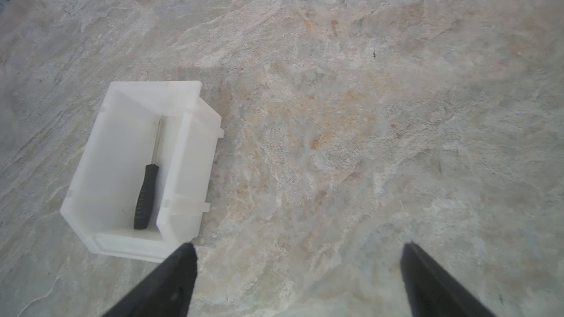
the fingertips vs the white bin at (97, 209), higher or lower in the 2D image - lower
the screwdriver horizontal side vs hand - left
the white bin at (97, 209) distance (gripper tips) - 29 cm
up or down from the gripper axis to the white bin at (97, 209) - down
